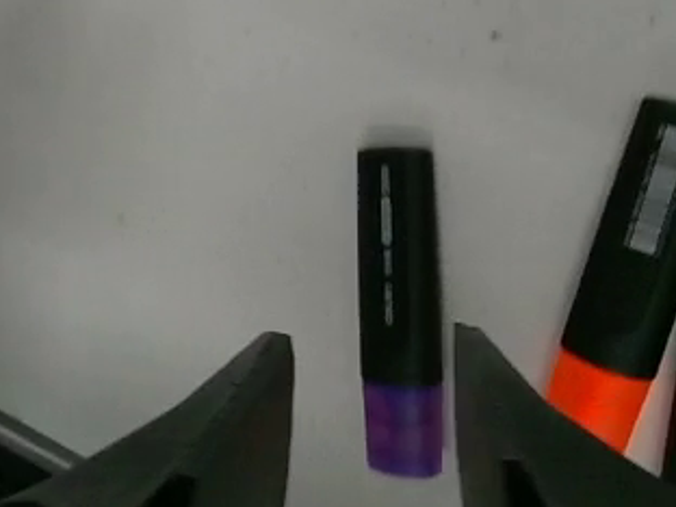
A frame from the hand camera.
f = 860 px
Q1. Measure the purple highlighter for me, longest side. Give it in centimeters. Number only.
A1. 10.4

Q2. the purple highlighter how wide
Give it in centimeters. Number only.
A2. 2.5

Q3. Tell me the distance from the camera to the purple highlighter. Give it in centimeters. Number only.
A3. 25.7

